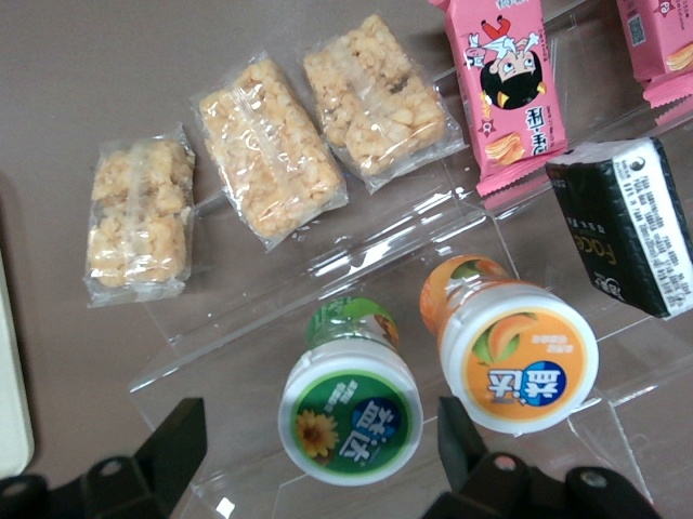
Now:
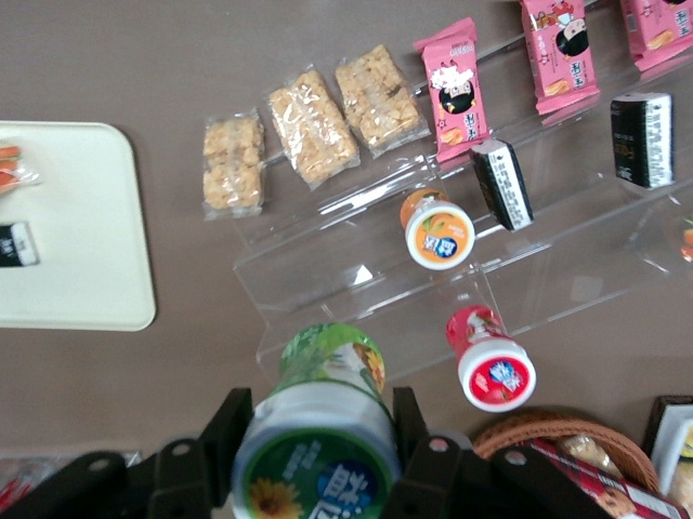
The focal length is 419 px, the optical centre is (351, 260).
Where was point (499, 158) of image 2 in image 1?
[637, 167]
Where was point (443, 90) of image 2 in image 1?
[487, 68]
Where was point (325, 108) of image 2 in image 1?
[286, 115]
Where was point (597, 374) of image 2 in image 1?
out of view
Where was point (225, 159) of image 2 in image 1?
[127, 205]
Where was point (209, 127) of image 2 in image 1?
[106, 156]
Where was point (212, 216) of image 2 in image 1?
[103, 300]
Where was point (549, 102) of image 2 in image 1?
[669, 85]
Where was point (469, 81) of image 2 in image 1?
[532, 51]
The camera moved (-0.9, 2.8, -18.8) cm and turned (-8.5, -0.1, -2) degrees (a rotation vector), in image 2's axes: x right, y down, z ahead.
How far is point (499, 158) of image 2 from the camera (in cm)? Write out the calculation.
Same point in image 1: (637, 167)
Lens distortion: small
With the camera's turn undone = (637, 167) rotated by (8.5, 0.1, 2) degrees = (655, 110)
Disparity in x = 655 - 499 = 156 px
Pixels from centre = 655 - 351 = 304 px
Depth = (focal length * move right - pixels from centre * move ahead) / disparity = (419 * (-0.9) - 304 * (-18.8)) / 156 = (-377.1 - (-5715.2)) / 156 = 5338.1 / 156 = 34.2 cm
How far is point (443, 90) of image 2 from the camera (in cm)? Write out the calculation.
Same point in image 1: (487, 68)
Lens distortion: small
With the camera's turn undone = (487, 68) rotated by (8.5, 0.1, 2) degrees = (508, -8)
Disparity in y = -8 - 90 = -98 px
Pixels from centre = -8 - 260 = -268 px
Depth = (focal length * move down - pixels from centre * move ahead) / disparity = (419 * 2.8 - (-268) * (-18.8)) / (-98) = (1173.2 - 5038.4) / (-98) = -3865.2 / (-98) = 39.4 cm
